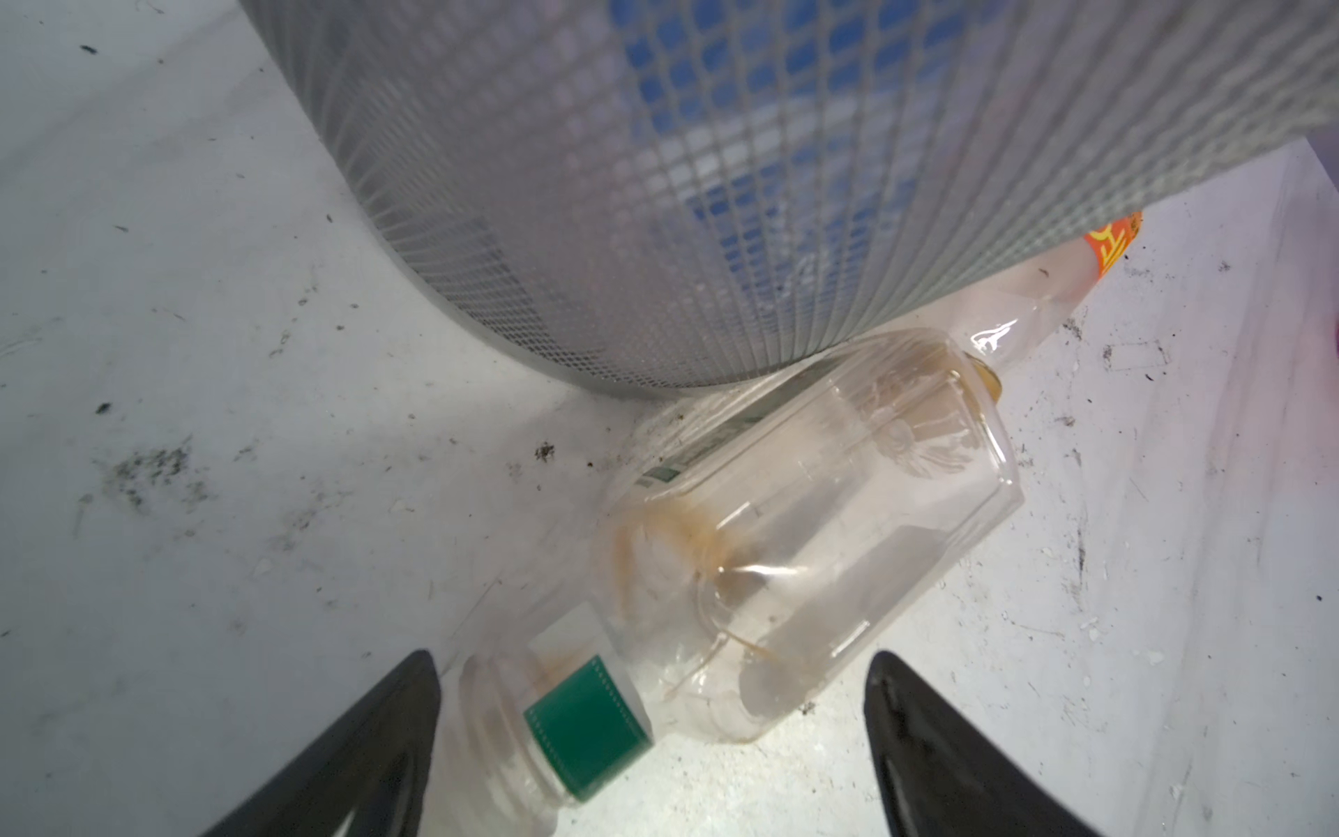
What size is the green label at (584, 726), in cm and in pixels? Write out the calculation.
Actual size ≈ 2.2 cm
Endpoints: (558, 685), (615, 775)
Apparent size = √((615 - 558)² + (775 - 685)²) = 107 px
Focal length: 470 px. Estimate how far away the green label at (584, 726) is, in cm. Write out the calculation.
Depth = focal length · actual size / apparent size = 470 · 2.2 / 107 = 9.7 cm
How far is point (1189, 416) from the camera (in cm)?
24.5
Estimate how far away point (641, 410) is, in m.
0.16
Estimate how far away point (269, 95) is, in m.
0.15
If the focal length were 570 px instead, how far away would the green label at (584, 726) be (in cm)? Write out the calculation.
Depth = focal length · actual size / apparent size = 570 · 2.2 / 107 = 11.7 cm
